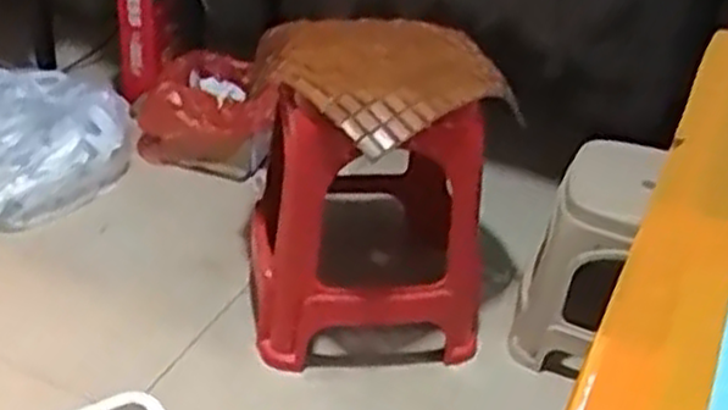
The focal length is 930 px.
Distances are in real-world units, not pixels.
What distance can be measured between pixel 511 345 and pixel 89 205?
758mm

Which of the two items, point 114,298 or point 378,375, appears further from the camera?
point 114,298

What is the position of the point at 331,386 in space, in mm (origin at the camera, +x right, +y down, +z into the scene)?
(-48, 265, 1366)

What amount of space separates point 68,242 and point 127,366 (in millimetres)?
262

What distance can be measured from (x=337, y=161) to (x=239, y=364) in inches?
15.28

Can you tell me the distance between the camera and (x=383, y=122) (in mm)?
1167

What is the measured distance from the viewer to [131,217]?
158.9 centimetres

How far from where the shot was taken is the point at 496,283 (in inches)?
68.70

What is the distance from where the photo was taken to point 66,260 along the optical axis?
1.557 meters

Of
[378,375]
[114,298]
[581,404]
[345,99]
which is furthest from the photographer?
[114,298]

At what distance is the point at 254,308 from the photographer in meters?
1.415

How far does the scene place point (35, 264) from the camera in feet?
5.140

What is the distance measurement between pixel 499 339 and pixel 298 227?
391 mm

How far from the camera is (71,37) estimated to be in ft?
6.879

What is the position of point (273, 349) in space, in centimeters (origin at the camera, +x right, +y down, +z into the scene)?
(-13.4, 21.5, 138.5)

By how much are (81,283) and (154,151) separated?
1.200 ft

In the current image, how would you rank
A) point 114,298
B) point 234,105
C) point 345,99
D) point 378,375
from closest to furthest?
point 345,99
point 378,375
point 114,298
point 234,105

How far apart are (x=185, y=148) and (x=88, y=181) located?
0.193m

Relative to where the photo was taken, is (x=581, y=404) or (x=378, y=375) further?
(x=378, y=375)

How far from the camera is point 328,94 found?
1.132 metres

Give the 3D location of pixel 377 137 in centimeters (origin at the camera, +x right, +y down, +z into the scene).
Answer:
(1.7, -8.4, 116.0)

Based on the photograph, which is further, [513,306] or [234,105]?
[234,105]

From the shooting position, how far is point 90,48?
204.3 cm
